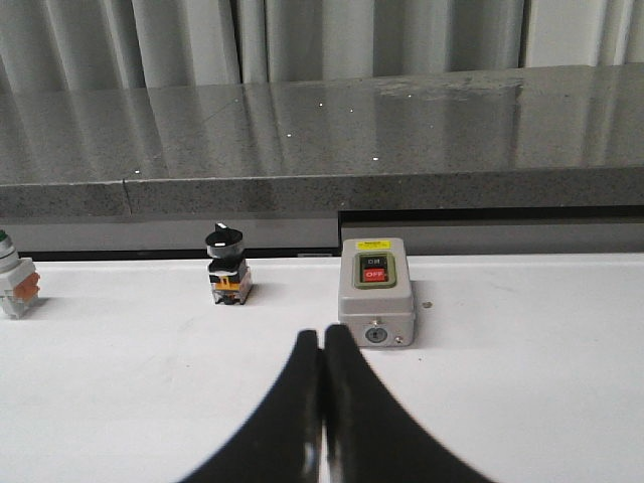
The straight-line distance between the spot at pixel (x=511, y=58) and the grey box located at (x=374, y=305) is 83.4cm.
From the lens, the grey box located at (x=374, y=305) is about 37.6cm away.
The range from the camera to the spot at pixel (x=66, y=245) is 57.1cm.
